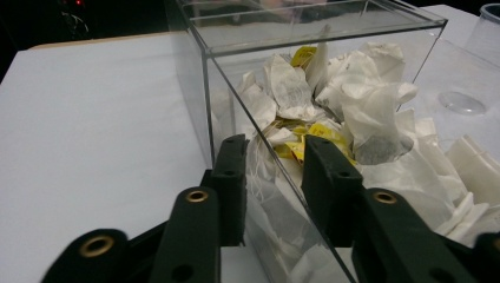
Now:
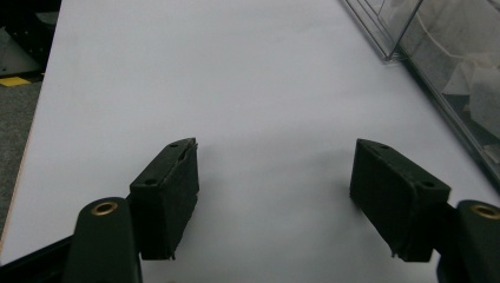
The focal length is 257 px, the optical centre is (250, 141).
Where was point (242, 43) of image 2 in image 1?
[114, 179]
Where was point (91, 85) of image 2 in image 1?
out of view
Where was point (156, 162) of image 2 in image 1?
on the gripper
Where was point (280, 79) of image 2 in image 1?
[135, 211]
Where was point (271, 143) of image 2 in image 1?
hidden
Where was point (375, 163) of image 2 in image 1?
on the gripper
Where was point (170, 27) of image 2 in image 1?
[59, 167]
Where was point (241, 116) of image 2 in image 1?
hidden
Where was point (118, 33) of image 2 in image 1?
[11, 175]
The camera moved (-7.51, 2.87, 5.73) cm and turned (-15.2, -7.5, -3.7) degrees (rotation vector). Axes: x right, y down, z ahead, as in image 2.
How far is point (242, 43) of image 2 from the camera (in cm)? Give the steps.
Match in image 1: (114, 179)
Lens distortion: small
With the camera's turn undone = (114, 179) rotated by (15.2, 7.5, 3.7) degrees = (155, 103)
Shift in x = 155 - 242 = -87 px
Pixels from centre = 155 - 250 = -95 px
Depth = (focal length * move right - pixels from centre * move ahead) / shift = (257 * (-7.51) - (-95) * 5.73) / (-87) = (-1930.07 - (-544.35)) / (-87) = -1385.72 / (-87) = 15.9 cm
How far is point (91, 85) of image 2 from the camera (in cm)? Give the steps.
Match in image 1: out of view, so can't triangulate
Depth by eye ~ 14.3 cm
